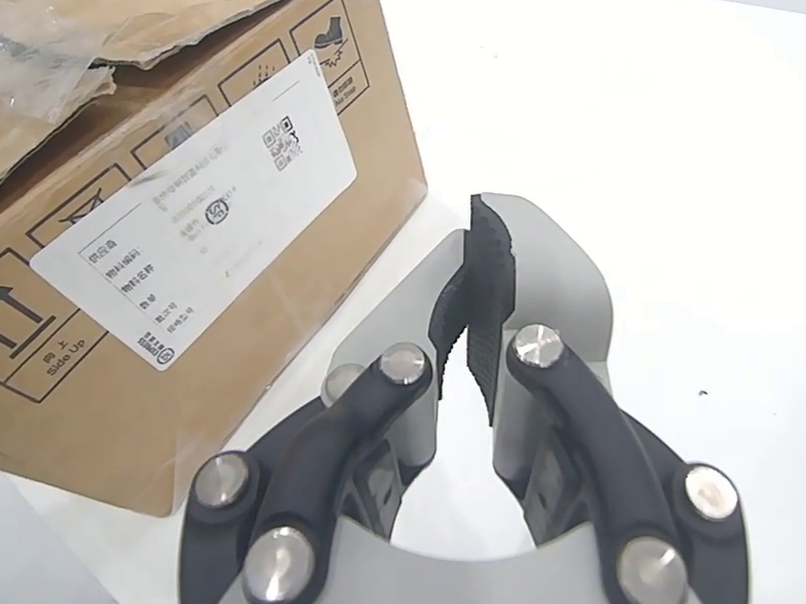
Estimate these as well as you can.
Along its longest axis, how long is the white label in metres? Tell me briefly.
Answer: I make the white label about 0.127m.
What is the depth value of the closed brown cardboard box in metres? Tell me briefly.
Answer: 0.149m.
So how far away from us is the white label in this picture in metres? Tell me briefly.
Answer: Its depth is about 0.193m.
